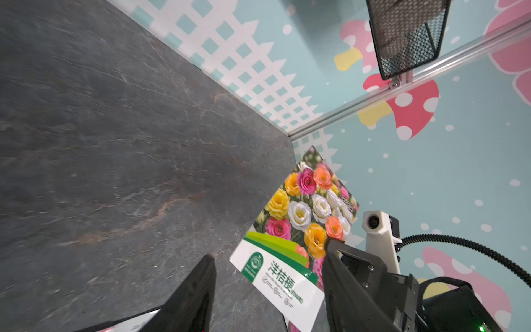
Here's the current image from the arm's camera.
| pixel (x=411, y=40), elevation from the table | 38.0 centimetres |
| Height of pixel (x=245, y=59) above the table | 7.7 centimetres |
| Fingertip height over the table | 20.8 centimetres |
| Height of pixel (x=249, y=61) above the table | 8.0 centimetres |
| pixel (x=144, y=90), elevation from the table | 0.0 centimetres |
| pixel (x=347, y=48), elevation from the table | 29.9 centimetres |
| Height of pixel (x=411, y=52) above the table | 37.8 centimetres |
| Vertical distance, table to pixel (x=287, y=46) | 17.6 centimetres |
